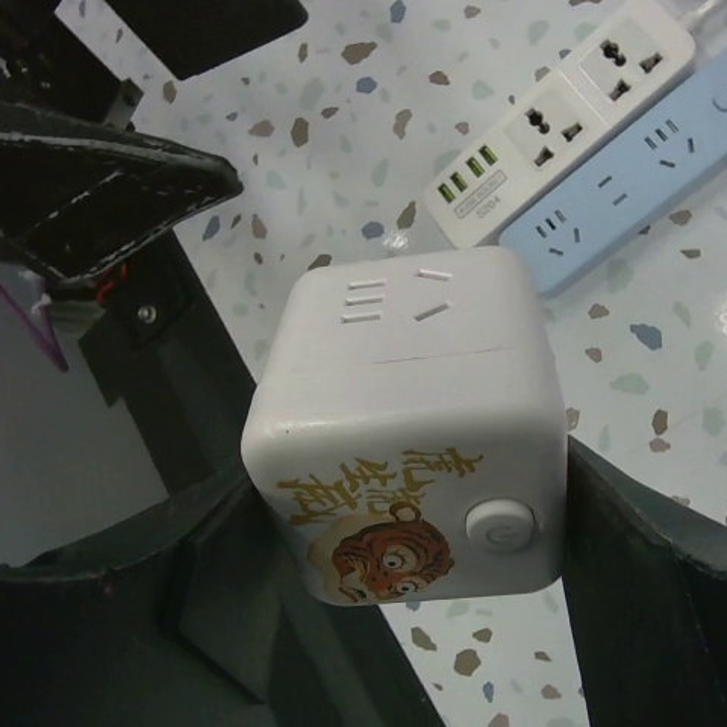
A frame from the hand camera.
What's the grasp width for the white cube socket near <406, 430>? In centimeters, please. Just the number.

5

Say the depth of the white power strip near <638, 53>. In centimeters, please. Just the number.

30

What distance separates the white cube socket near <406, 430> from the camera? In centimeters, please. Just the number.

10

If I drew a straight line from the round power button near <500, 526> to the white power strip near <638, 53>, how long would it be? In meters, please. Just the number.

0.29

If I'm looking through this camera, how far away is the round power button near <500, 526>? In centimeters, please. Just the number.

11

